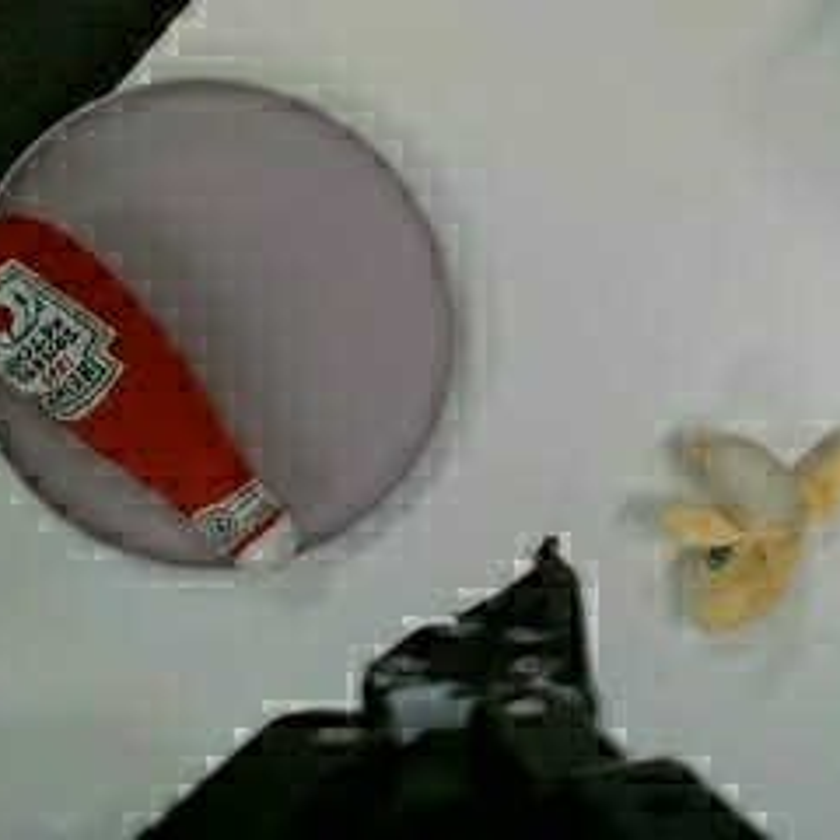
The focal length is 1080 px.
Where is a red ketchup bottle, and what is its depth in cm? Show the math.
Pixel: (117, 386)
Edges: (81, 439), (173, 348)
Size in the image = √((173 - 81)² + (439 - 348)²) = 129 px
Actual size ≈ 5.9 cm
Depth = focal length × actual size / size in the image = 1080 × 5.9 / 129 = 49.4 cm
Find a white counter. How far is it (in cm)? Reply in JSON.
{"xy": [635, 211], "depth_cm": 56.8}
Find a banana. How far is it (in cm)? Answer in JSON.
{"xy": [757, 526], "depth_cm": 56.2}
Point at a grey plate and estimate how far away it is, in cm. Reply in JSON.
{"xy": [285, 246], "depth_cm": 55.4}
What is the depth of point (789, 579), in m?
0.570
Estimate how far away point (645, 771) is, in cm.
8.8
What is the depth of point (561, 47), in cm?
56.8
